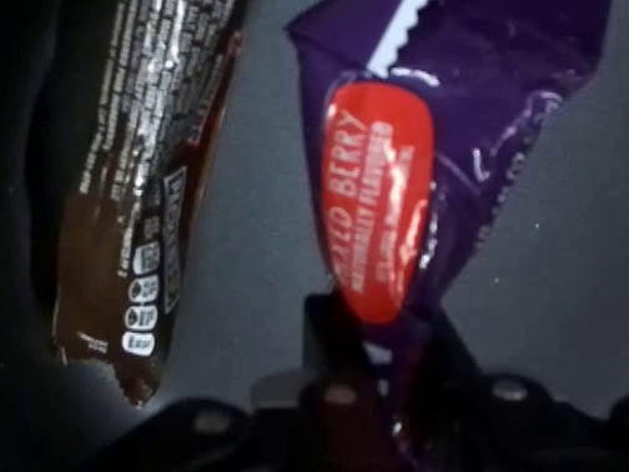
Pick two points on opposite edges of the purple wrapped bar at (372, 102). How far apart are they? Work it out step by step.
Real size: about 3.8 cm
Endpoints: (296, 57), (510, 184)
Size in the image = sqrt((510 - 296)^2 + (184 - 57)^2) = 249 px
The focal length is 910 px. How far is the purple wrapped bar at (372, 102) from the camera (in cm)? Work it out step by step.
Distance from the camera = focal length * real size / size in the image = 910 * 3.8 / 249 = 13.9 cm
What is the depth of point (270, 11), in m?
0.220
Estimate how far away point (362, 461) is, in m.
0.107
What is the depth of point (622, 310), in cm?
28.1
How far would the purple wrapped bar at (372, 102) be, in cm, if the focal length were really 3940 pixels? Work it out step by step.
Distance from the camera = focal length * real size / size in the image = 3940 * 3.8 / 249 = 60.1 cm
